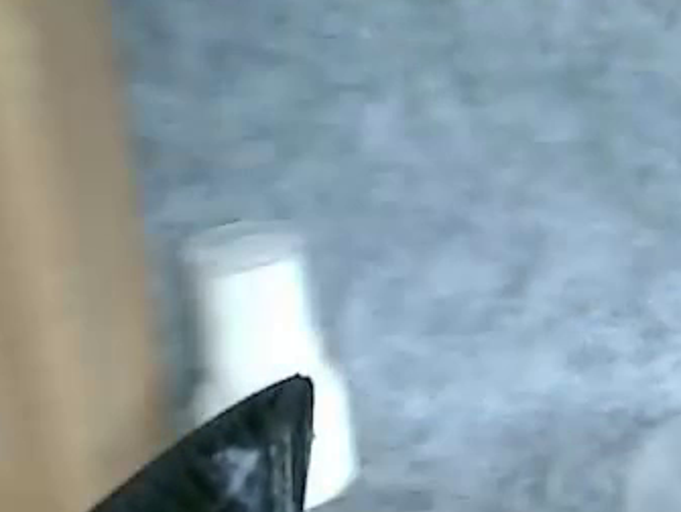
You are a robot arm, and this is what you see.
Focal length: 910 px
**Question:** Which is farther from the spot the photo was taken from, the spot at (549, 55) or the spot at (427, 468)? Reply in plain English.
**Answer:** Probably the spot at (427, 468).

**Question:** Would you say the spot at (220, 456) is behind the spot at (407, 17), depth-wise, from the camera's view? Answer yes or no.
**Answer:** No.

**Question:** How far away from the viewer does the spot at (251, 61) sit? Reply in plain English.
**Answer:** Estimated at 5.2 inches.

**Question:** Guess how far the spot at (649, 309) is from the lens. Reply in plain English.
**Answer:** About 5.6 inches from the camera.

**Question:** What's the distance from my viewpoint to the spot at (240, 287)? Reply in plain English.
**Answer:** Its depth is about 5.6 inches.

